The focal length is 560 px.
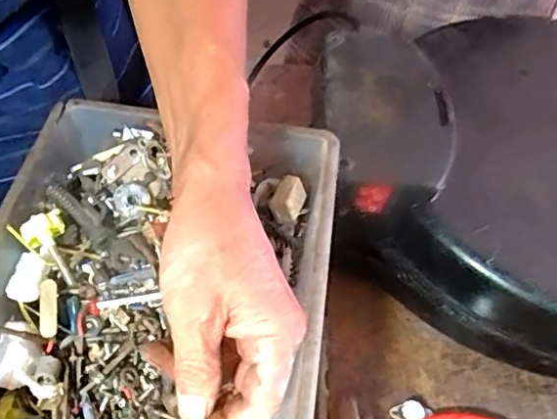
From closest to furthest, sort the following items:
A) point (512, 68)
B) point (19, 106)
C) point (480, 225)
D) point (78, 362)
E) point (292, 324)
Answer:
point (292, 324), point (78, 362), point (19, 106), point (480, 225), point (512, 68)

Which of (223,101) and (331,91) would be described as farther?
(331,91)

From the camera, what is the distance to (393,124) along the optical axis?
446 mm

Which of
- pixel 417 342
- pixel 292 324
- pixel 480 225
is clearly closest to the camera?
pixel 292 324

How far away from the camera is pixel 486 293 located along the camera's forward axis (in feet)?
1.30

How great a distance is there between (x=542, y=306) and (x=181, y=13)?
0.29m

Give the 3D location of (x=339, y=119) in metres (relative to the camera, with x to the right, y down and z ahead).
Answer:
(0.041, -0.062, 0.435)

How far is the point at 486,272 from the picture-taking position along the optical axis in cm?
39.0

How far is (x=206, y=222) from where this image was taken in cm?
28.1

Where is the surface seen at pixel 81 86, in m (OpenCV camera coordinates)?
(-0.140, -0.085, 0.394)

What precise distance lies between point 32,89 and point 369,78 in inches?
9.99

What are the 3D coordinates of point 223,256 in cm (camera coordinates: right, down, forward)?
(-2.9, 2.4, 27.8)

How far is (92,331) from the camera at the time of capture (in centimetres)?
32.5

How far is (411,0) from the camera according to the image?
0.77 m

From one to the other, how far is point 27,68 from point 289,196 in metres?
0.19

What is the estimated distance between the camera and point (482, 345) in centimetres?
42.2

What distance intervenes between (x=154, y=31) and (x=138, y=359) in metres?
0.20

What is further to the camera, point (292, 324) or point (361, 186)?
point (361, 186)

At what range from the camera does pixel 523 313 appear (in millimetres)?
386

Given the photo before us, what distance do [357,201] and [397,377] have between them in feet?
0.48

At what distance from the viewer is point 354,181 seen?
1.323 ft

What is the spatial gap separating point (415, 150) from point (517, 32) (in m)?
0.22

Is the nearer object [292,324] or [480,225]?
[292,324]
